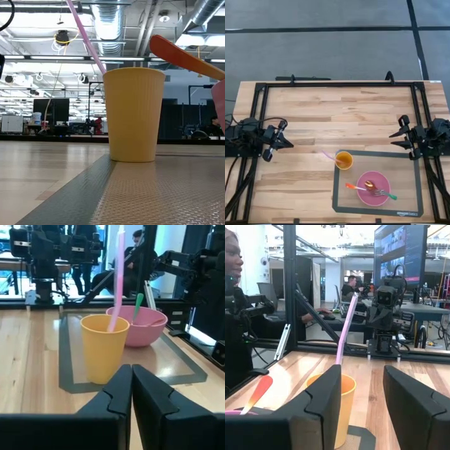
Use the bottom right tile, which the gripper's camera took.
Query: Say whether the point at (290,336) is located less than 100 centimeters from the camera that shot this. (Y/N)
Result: Y
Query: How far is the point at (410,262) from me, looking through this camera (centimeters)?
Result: approximately 98.3 centimeters
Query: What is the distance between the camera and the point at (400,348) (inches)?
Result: approximately 31.0 inches
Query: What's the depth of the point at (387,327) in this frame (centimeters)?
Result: approximately 56.6 centimeters
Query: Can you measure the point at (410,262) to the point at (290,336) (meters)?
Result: approximately 0.676 meters
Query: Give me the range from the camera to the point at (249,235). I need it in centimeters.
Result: approximately 361.8 centimeters
